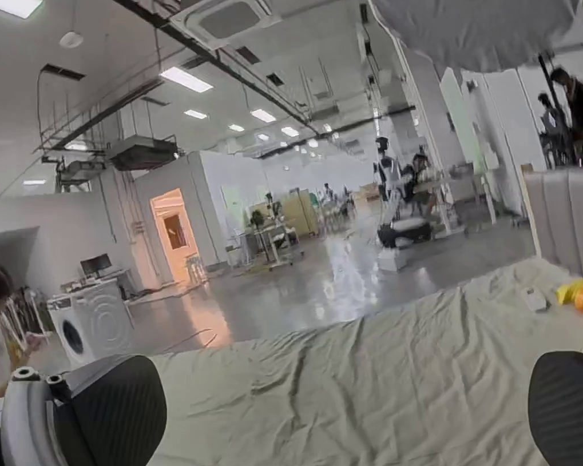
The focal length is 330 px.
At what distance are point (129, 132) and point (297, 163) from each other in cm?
441.7

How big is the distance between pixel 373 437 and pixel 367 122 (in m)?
7.362

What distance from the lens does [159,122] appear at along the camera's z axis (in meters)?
7.794

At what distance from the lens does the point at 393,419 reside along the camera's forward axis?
614 millimetres

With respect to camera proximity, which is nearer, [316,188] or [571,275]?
[571,275]

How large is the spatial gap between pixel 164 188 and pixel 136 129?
165.9 centimetres

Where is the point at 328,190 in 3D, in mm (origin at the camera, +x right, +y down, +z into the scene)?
(816, -950, 7221)

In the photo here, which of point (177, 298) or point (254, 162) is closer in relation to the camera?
point (177, 298)

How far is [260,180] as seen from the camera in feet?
26.264

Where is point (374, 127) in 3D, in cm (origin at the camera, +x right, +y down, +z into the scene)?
(190.1, -246.8, 710.5)

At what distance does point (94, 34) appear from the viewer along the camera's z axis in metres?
4.842

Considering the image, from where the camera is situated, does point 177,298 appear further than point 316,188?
No

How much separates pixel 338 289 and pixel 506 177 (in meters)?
2.505

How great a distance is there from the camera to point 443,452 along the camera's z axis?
46.3 centimetres

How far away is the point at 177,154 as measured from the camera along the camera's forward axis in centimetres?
791.5

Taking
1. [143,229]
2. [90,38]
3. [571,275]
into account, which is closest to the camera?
[571,275]

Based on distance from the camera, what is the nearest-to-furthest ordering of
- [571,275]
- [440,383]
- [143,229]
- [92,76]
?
[440,383] < [571,275] < [92,76] < [143,229]

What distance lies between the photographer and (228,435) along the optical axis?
2.455ft

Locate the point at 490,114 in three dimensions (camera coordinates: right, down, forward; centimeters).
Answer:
(235.2, -140.8, 318.4)

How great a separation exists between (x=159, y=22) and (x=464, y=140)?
172.27 inches

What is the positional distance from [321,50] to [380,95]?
200.0 centimetres

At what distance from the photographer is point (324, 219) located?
23.900 ft

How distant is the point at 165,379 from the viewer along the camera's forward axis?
123.5cm
